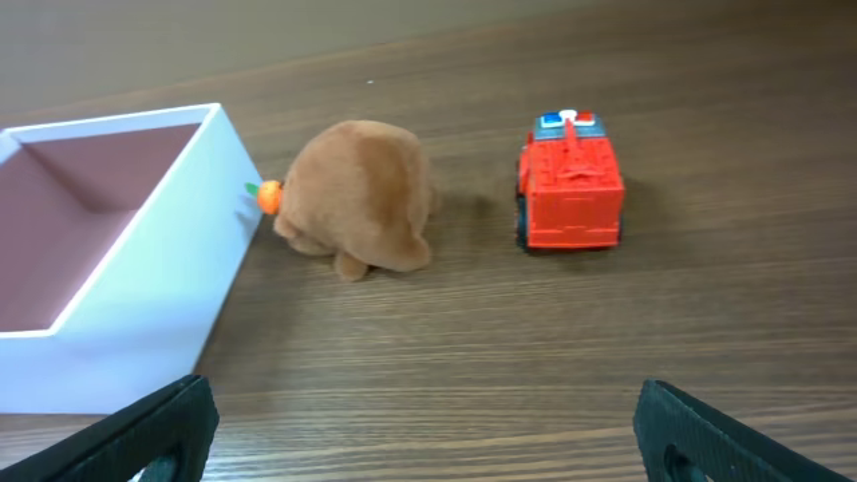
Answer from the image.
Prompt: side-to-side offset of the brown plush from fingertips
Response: Roughly 4.1 cm left.

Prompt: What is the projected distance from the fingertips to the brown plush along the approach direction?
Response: About 17.2 cm, forward only.

